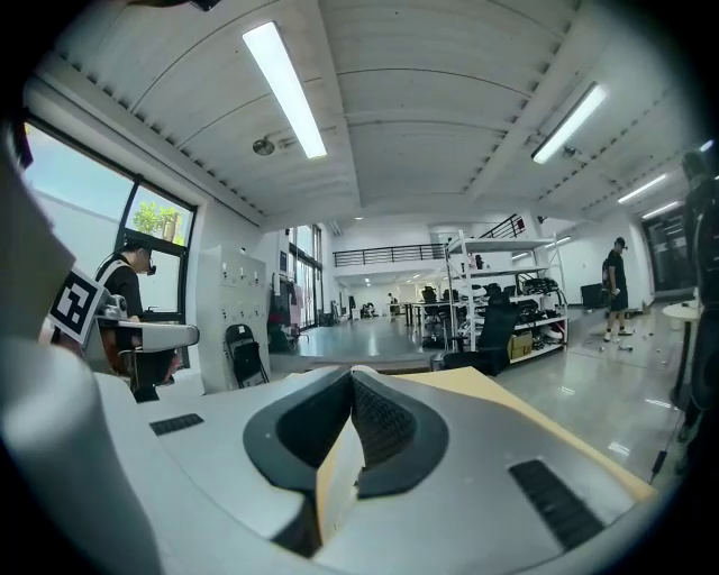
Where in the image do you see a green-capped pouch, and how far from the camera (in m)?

I don't see the green-capped pouch anywhere in the frame.

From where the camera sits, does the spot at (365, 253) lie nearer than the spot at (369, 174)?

No

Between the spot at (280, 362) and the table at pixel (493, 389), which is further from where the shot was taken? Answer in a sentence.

It would be the spot at (280, 362).

